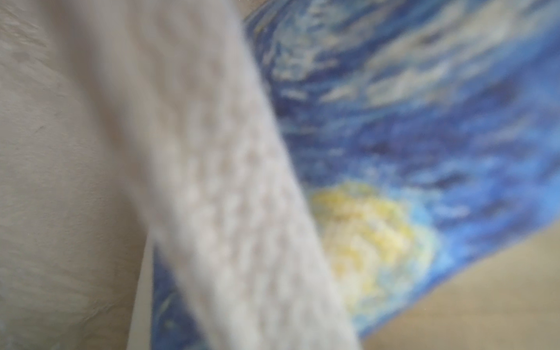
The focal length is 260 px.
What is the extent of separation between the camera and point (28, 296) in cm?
8.5

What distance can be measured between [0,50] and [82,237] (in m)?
0.078

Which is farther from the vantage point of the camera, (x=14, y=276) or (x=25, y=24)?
(x=25, y=24)

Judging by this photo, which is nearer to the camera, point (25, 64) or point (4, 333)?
point (4, 333)

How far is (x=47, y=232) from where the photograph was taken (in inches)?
3.69

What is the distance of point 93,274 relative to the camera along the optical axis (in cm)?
10.0

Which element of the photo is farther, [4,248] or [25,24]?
[25,24]

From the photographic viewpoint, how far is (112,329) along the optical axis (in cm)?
10.0

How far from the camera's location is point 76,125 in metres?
0.110

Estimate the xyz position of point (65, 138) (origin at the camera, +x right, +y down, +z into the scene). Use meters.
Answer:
(-0.093, -0.015, 0.106)

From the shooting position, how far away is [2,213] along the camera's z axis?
86 millimetres

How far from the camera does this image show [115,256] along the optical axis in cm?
10.7

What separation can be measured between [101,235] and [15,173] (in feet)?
0.124

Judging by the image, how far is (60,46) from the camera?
0.375 ft

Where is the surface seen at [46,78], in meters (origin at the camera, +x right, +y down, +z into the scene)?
(-0.102, -0.039, 0.108)

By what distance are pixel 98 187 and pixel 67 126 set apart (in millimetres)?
28

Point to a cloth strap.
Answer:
(233,207)
